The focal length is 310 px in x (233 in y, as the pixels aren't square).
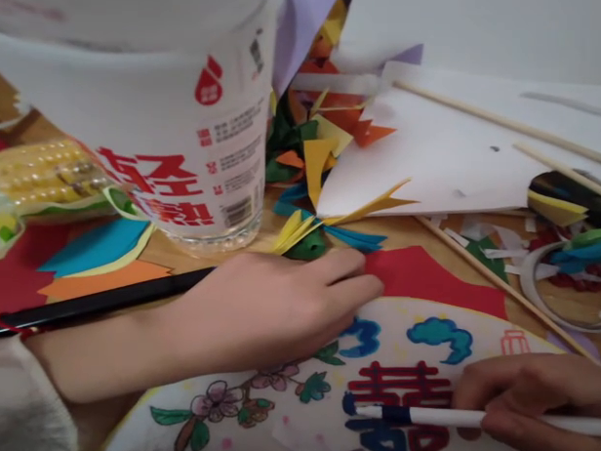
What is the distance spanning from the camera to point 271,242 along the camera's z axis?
20.5 centimetres

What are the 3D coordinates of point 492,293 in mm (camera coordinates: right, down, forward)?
(137, 64, 211)

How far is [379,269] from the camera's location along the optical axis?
0.21 metres

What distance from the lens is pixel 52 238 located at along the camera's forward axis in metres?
0.20

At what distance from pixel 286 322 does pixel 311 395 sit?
7.4 centimetres

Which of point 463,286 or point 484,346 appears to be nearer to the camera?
point 484,346

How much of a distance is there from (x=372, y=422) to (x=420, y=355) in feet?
0.19

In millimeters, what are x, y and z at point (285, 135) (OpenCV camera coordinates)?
(-9, -71, 203)

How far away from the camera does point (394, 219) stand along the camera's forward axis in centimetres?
23.1

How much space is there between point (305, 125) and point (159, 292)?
0.16m

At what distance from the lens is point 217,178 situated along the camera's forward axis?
0.347 ft

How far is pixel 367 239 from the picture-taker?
20.3cm

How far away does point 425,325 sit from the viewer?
18.6 centimetres

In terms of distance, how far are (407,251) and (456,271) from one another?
0.04 meters

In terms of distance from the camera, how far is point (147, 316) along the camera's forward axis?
0.14 metres

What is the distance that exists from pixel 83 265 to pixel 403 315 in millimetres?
203

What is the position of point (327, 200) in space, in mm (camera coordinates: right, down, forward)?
(19, -21, 212)

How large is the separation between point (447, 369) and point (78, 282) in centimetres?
23.4

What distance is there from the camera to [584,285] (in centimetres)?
22.4
